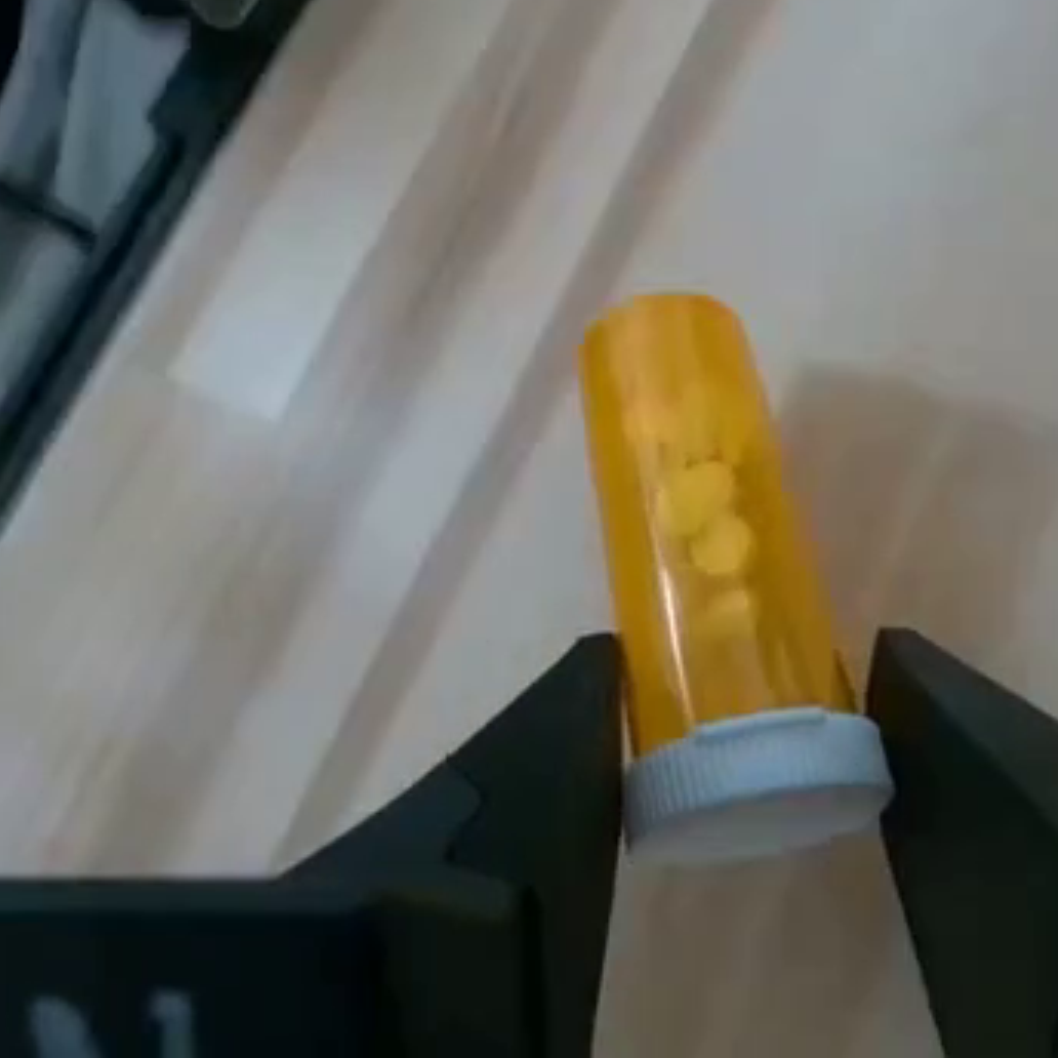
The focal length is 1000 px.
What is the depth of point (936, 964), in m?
0.084
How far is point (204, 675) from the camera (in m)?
0.163
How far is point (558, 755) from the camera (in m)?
0.077
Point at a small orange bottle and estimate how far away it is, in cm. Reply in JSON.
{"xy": [761, 779], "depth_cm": 8.6}
